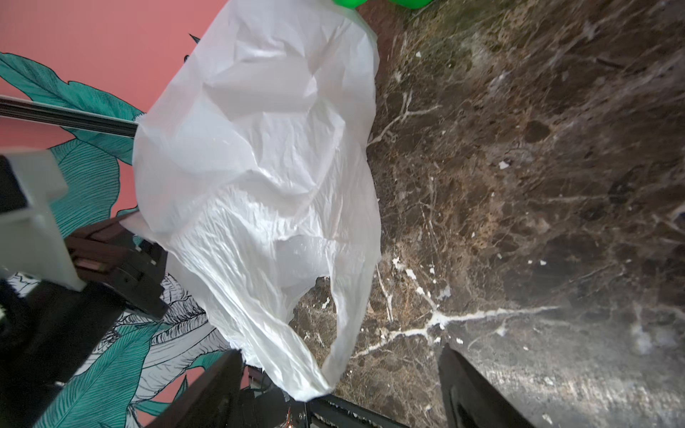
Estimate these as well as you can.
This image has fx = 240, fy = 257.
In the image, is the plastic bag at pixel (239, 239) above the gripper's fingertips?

yes

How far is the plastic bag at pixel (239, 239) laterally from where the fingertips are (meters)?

0.071 m to the left

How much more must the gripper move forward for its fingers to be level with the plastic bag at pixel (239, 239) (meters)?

0.082 m

